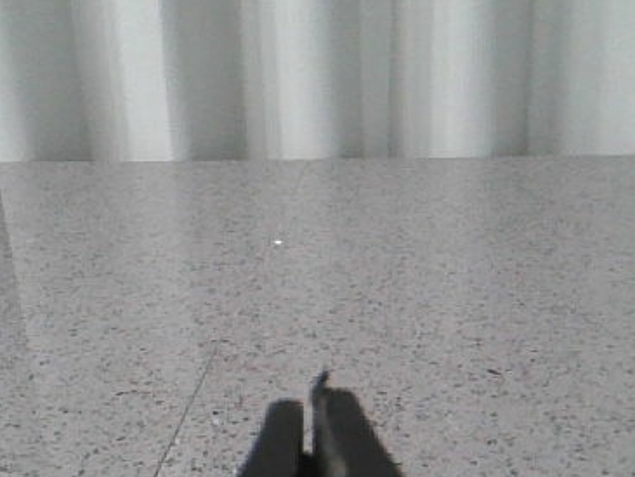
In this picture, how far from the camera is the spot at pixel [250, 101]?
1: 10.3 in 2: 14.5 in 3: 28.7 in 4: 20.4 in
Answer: 3
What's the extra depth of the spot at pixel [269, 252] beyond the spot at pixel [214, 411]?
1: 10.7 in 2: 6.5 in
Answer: 2
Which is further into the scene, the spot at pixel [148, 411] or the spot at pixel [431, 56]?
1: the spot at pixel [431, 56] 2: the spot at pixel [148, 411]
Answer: 1
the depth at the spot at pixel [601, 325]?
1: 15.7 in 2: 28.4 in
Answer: 1
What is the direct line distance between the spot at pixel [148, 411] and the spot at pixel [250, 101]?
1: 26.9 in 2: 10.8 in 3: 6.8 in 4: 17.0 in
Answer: 4
